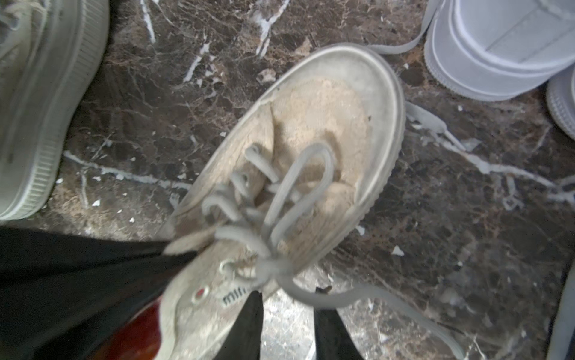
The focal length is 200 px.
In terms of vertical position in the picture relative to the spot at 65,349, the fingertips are further up.
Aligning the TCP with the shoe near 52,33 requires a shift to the left.
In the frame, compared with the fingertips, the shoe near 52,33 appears higher.
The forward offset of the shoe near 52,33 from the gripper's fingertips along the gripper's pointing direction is 14.1cm.
